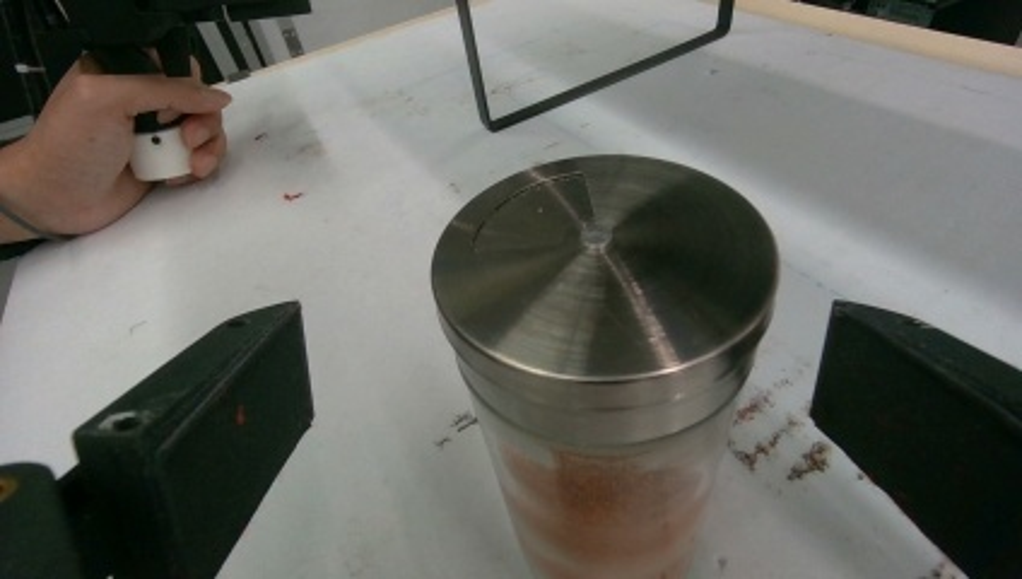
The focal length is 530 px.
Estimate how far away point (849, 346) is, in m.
0.08
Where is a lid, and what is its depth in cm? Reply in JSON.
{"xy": [606, 259], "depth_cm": 7.3}
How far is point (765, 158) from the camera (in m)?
0.26
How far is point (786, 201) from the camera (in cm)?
23.2
